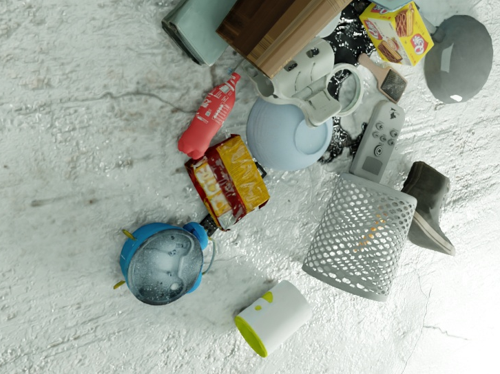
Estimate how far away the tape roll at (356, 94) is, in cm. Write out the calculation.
Edge pixels: (344, 63), (344, 116)
True size parallel to the image plane ≈ 9.3 cm
Apparent size = 116 - 63 = 53 px
Focal length ≈ 630 px
Distance from the camera = focal length · true size / apparent size = 630 · 9.3 / 53 = 110.5 cm
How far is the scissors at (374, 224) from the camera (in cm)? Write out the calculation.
Edge pixels: (379, 204), (368, 246)
True size parallel to the image plane ≈ 8.3 cm
Apparent size = √((379 - 368)² + (246 - 204)²) = 43 px
Distance from the camera = focal length · true size / apparent size = 630 · 8.3 / 43 = 121.6 cm
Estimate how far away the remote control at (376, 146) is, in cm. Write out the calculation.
Edge pixels: (394, 103), (362, 178)
True size parallel to the image plane ≈ 15.0 cm
Apparent size = √((394 - 362)² + (178 - 103)²) = 82 px
Distance from the camera = focal length · true size / apparent size = 630 · 15.0 / 82 = 115.2 cm
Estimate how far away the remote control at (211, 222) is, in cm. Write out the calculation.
Edge pixels: (263, 167), (205, 229)
True size parallel to the image plane ≈ 13.6 cm
Apparent size = √((263 - 205)² + (229 - 167)²) = 85 px
Distance from the camera = focal length · true size / apparent size = 630 · 13.6 / 85 = 100.8 cm
